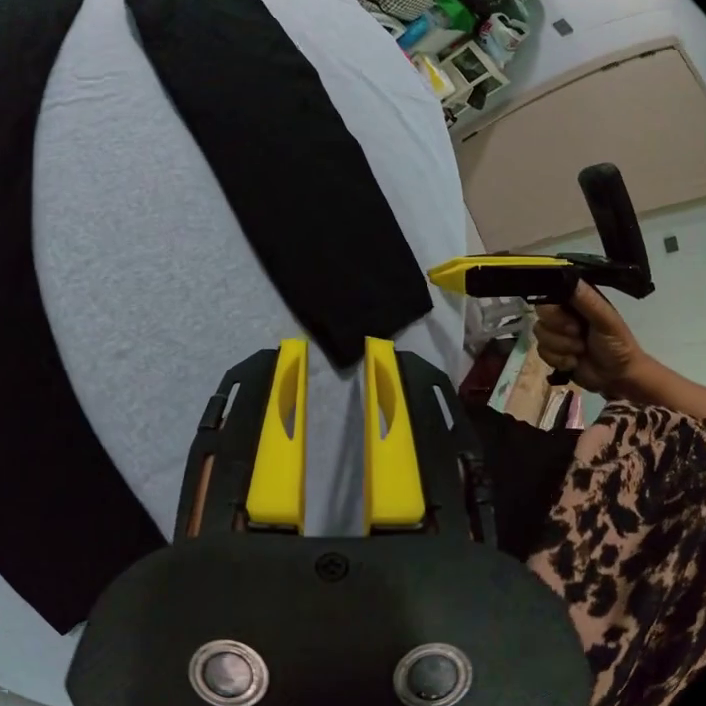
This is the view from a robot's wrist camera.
[request] What's the distance to the spot at pixel (215, 332) from the camera position?
[reply] Approximately 15.5 cm
[request] Estimate the distance that separates the spot at pixel (87, 317) and the spot at pixel (108, 525).
[reply] Approximately 12.1 cm
[request] Out of the spot at pixel (144, 181) and the spot at pixel (521, 156), which one is the farther away?
[reply] The spot at pixel (521, 156)
[request] Is it more than 500 cm from the camera to the spot at pixel (480, 317)? True or false?
[reply] False
